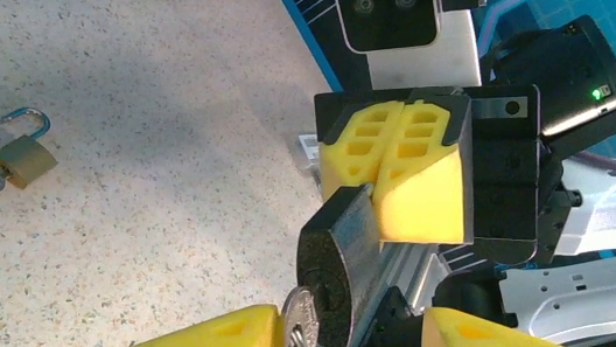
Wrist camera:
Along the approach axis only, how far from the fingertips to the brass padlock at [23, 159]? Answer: 156 mm
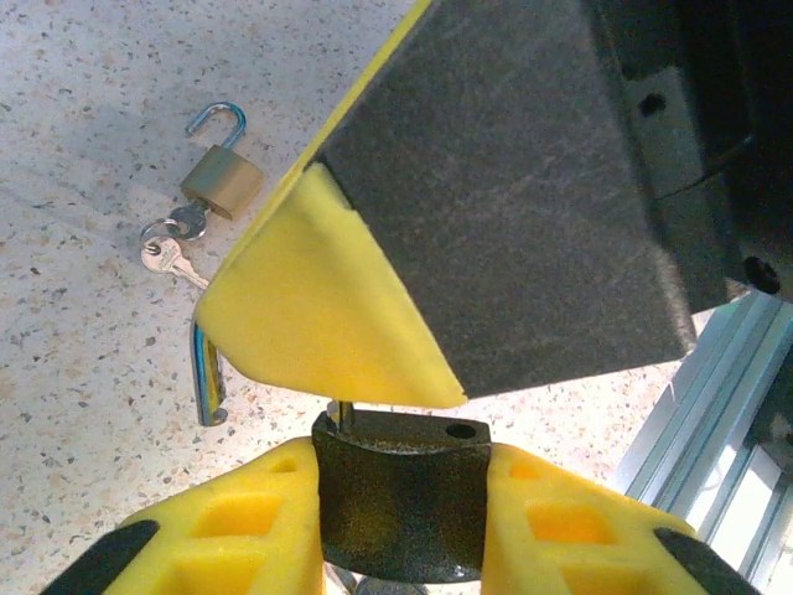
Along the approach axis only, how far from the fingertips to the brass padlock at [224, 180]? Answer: 128 mm
